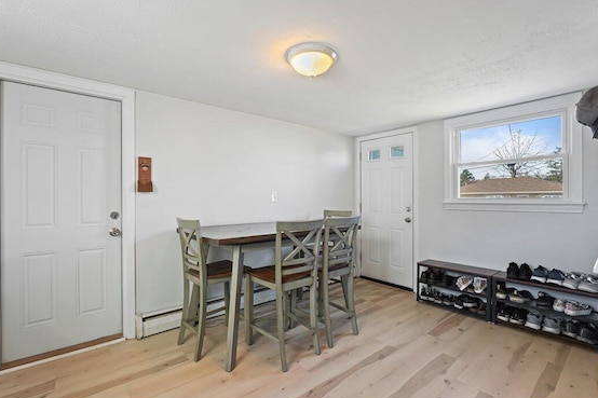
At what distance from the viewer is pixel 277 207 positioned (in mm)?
3605

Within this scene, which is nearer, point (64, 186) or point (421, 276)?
point (64, 186)

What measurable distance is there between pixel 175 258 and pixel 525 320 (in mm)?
3261

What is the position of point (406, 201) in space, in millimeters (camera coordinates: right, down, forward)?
(1406, 31, 3883)

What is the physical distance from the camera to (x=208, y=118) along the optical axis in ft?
9.90

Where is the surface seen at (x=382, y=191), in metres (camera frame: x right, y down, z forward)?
(1.17, -0.10, 4.15)

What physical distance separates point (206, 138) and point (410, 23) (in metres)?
2.10

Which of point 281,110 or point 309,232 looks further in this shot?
point 281,110

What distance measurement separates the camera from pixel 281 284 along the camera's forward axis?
2.10 m

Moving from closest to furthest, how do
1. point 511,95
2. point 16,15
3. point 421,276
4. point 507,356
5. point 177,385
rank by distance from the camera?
point 16,15
point 177,385
point 507,356
point 511,95
point 421,276

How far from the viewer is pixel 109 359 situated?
219 centimetres

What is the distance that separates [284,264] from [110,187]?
1.66 meters

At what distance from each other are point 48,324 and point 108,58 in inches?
80.0

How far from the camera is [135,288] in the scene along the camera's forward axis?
2571mm

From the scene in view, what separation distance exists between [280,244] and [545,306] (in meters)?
2.42

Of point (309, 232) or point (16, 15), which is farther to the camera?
point (309, 232)

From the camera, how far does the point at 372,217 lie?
4.28m

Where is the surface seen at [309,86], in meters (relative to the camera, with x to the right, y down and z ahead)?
(0.09, -0.95, 2.52)

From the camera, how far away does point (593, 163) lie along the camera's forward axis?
257 cm

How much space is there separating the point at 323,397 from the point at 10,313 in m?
2.28

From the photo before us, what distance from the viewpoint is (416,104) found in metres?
2.96

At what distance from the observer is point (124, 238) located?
2.52 m

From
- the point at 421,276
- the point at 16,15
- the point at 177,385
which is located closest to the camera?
the point at 16,15
